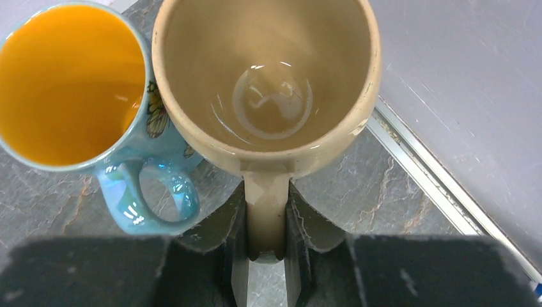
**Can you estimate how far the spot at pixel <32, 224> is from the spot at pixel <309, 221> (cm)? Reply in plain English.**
Roughly 27.8 cm in a straight line.

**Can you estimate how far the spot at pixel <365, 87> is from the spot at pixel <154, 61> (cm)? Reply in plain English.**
Roughly 7.8 cm in a straight line.

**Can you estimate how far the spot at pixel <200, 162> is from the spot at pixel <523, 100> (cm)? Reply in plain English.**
Roughly 22.2 cm in a straight line.

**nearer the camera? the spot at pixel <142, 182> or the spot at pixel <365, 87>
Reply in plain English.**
It looks like the spot at pixel <365, 87> is nearer.

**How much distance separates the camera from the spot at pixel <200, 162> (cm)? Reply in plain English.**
It's about 24.1 cm away.

